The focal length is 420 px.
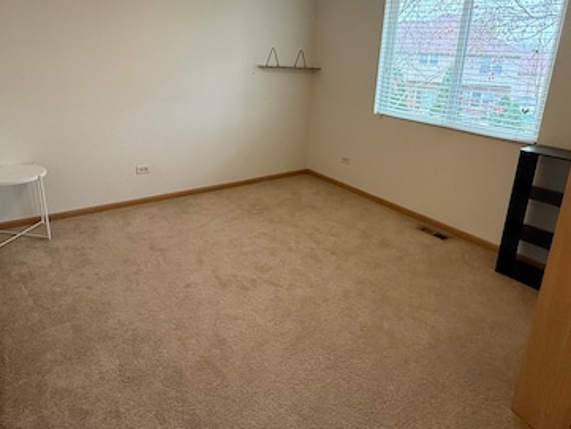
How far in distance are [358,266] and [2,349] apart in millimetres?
2169

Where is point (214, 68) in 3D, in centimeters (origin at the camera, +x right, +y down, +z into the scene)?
(-71, -147, 400)

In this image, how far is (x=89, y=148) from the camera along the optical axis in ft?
11.7

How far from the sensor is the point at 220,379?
204cm

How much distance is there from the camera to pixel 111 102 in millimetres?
3541

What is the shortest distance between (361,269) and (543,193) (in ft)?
4.37

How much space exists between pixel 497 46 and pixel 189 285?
2842 mm

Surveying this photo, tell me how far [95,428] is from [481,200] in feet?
9.98

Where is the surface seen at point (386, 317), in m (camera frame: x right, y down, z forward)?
(0.60, 0.59, 2.54)

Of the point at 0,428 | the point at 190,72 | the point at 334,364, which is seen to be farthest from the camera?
the point at 190,72

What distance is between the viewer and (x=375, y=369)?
2.15 metres

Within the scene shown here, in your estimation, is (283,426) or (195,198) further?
(195,198)

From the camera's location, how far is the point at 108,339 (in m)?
2.25

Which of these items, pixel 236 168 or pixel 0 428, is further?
pixel 236 168

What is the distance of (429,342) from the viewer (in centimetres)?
236

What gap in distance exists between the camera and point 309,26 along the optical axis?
14.7 feet

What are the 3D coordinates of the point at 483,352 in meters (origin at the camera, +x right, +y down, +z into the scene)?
(1.04, 0.71, 2.31)

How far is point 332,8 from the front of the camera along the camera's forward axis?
4265mm

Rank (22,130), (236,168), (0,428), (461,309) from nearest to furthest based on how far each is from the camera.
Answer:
(0,428) → (461,309) → (22,130) → (236,168)

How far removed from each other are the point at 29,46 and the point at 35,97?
383 millimetres

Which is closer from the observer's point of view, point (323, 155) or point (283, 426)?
point (283, 426)

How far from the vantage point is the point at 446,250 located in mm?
3394

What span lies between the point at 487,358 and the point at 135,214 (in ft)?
9.69
